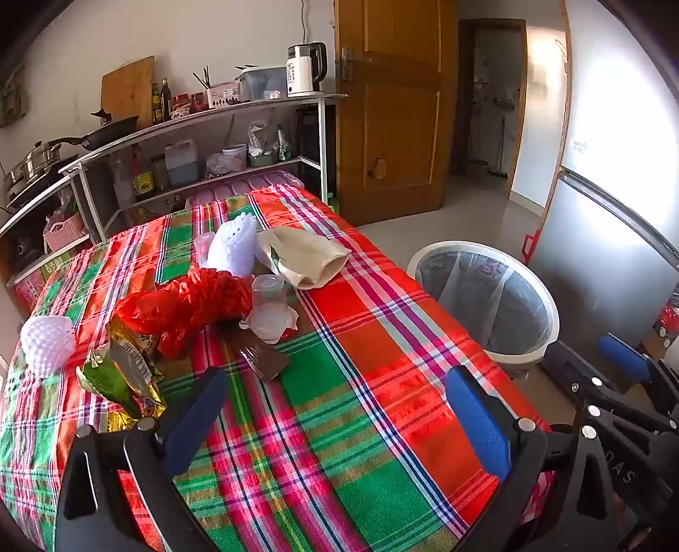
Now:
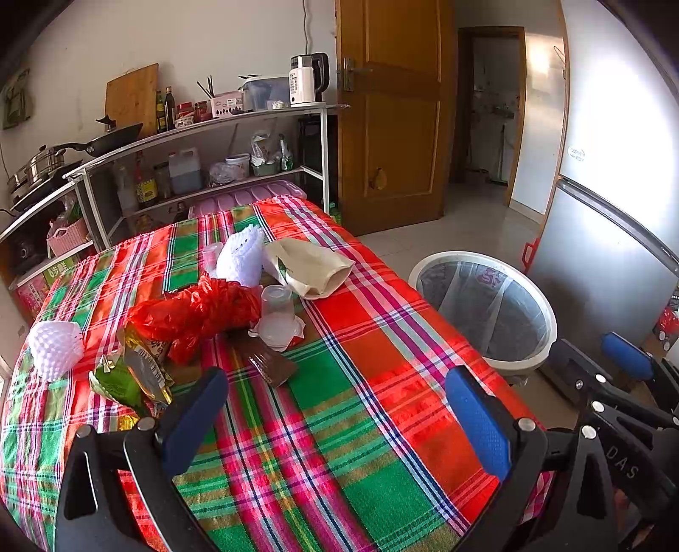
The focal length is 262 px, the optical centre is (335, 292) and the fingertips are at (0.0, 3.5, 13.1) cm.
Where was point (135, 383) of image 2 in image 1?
[122, 378]
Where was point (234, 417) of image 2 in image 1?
[223, 413]
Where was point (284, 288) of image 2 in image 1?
[276, 278]
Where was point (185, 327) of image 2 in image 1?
[173, 319]
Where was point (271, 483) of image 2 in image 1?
[261, 483]
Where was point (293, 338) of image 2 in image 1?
[286, 330]
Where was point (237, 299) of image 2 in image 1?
[226, 289]
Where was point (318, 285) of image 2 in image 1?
[312, 274]
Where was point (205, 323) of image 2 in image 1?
[194, 315]
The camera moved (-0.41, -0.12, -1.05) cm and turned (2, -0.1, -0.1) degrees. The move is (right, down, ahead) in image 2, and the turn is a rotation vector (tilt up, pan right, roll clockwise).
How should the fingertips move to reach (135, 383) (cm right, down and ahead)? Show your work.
In image 1: (122, 378)
Lens distortion: too large to triangulate
Estimated depth ≈ 13.8 cm
Right of the camera ≈ -14.3 cm
Down from the camera ≈ 6.5 cm
Offset = (right, down, depth) − fingertips = (-14.3, 6.5, 13.8) − (0.0, 3.5, 13.1) = (-14.3, 3.0, 0.7) cm
Between the fingers? no
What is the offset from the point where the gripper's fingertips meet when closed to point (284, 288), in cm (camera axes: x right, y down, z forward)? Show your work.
In image 1: (276, 278)
Lens distortion: small
With the camera's turn undone = (276, 278) rotated by (-2, 0.1, 0.1) degrees = (277, 287)
Parallax in x = 277 − 284 = -7 px, too small to triangulate
Estimated depth ≈ 21.3 cm
Right of the camera = (x − centre x) × depth / focal length = (284 − 335) × 21.3 / 262 = -4.1 cm
Down from the camera = (y − centre y) × depth / focal length = (288 − 292) × 21.3 / 262 = -0.3 cm
Offset = (right, down, depth) − fingertips = (-4.1, -0.3, 21.3) − (0.0, 3.5, 13.1) = (-4.1, -3.8, 8.2) cm
Between the fingers? no
